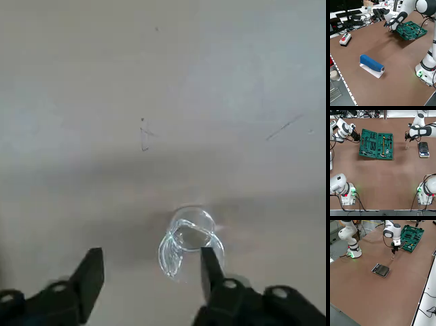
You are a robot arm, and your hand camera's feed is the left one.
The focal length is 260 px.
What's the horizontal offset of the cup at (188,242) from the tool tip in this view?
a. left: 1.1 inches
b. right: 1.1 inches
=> b
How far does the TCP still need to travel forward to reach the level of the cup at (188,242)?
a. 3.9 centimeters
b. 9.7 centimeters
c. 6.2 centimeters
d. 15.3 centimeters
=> b
